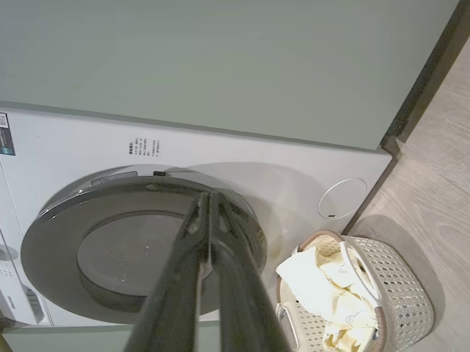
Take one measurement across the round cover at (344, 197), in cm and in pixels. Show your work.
Physical size ≈ 11.5 cm
Endpoints: (317, 208), (367, 189)
Size in the image = √((367 - 317)² + (208 - 189)²) = 53 px
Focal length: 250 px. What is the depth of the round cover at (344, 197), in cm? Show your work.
Distance = focal length × physical size / size in the image = 250 × 11.5 / 53 = 54.2 cm
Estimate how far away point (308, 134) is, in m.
0.43
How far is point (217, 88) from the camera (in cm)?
36.1
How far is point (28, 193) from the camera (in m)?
0.41
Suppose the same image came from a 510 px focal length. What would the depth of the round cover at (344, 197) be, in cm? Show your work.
Distance = focal length × physical size / size in the image = 510 × 11.5 / 53 = 110.7 cm
